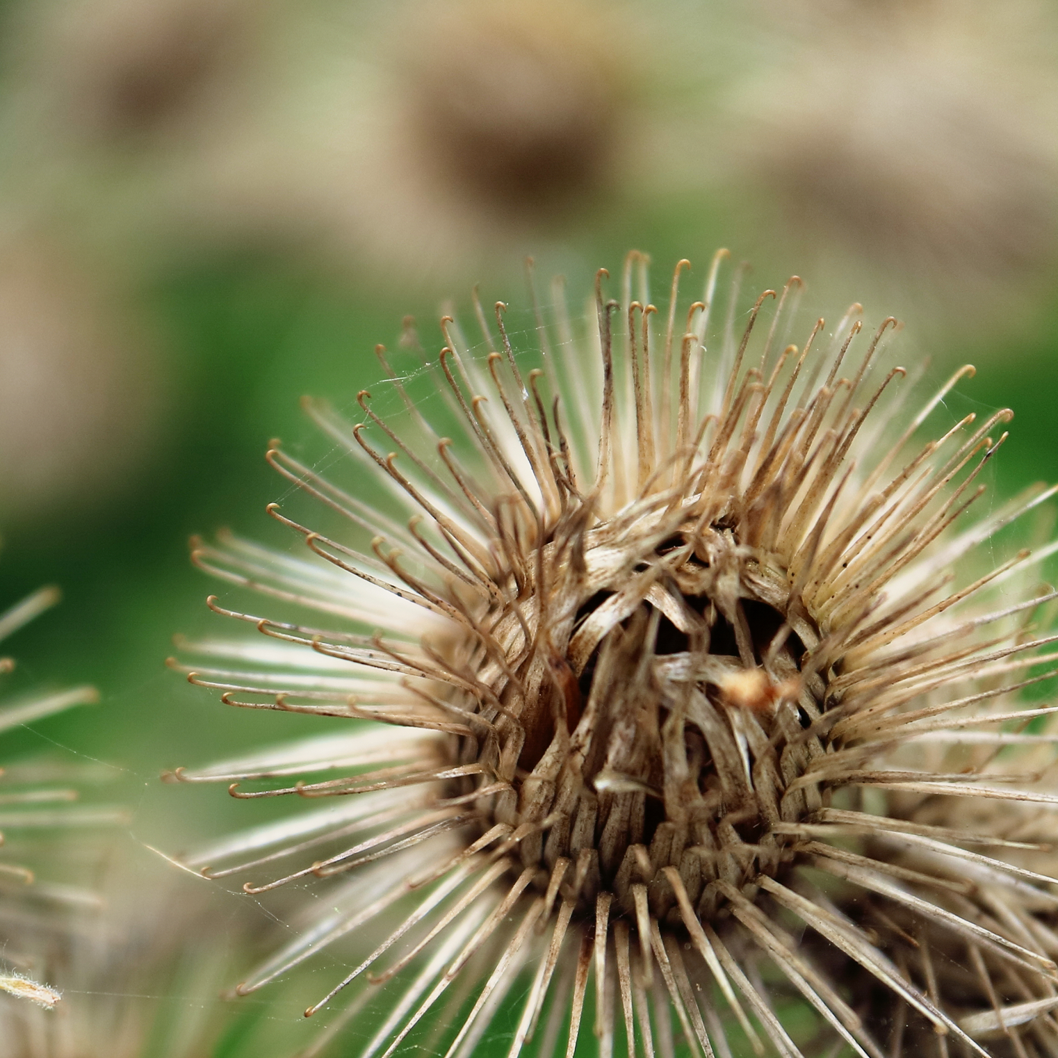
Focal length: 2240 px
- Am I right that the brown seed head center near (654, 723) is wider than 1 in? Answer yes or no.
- No.
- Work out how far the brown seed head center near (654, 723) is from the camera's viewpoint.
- About 3.0 in.
